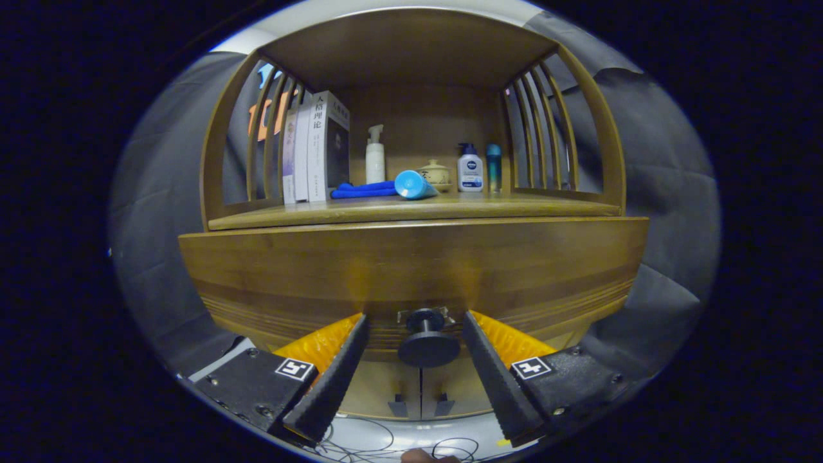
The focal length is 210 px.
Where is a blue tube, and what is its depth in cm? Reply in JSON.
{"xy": [413, 187], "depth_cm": 19.9}
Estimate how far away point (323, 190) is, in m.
0.35
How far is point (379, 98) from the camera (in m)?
0.43
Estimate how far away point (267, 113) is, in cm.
25.7
